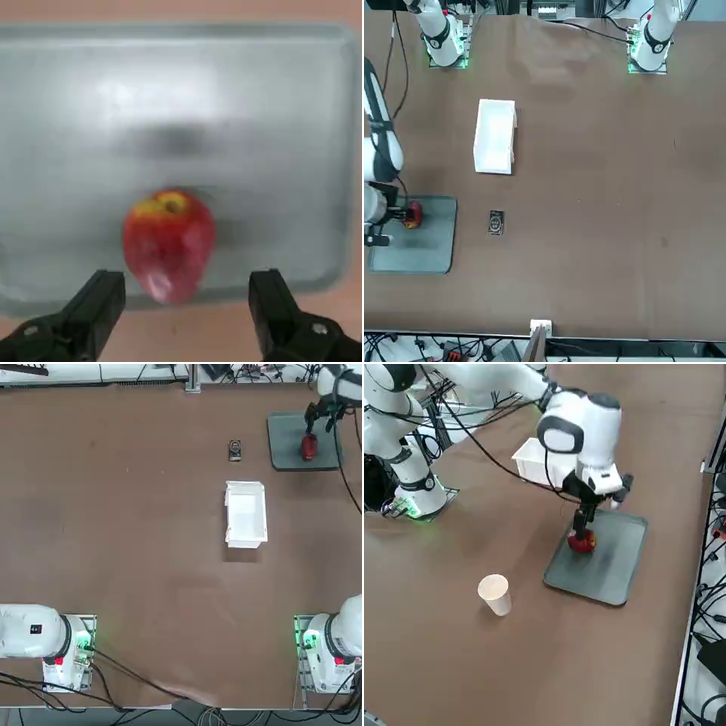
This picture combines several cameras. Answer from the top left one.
The z-distance from the camera to the red apple at column 169, row 244 is 206 millimetres.
Measured across, the red apple at column 169, row 244 comes to 68 millimetres.
